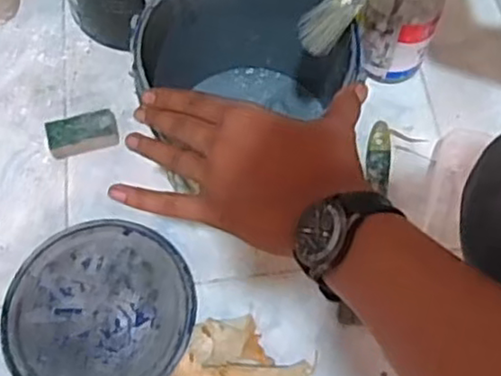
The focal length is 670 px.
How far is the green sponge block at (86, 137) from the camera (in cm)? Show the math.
Endpoints: (46, 141), (117, 124)
Physical span ≈ 7.7 cm
Apparent span = √((117 − 46)² + (141 − 124)²) = 73 px
Depth = focal length × physical span / apparent span = 670 × 7.7 / 73 = 70.7 cm
